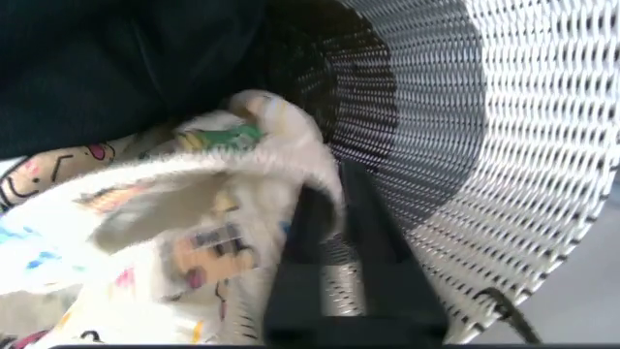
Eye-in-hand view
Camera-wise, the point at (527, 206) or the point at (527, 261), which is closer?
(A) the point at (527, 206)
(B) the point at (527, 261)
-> (B) the point at (527, 261)
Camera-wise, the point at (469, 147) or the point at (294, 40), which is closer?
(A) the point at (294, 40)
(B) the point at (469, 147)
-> (B) the point at (469, 147)
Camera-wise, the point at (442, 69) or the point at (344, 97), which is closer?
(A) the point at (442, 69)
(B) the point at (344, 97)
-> (A) the point at (442, 69)
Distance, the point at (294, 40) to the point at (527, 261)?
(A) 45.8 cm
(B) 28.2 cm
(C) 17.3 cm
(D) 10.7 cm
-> (A) 45.8 cm
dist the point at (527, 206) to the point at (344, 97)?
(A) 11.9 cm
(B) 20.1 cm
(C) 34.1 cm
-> (C) 34.1 cm
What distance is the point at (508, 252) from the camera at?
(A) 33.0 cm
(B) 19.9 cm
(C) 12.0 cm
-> (A) 33.0 cm
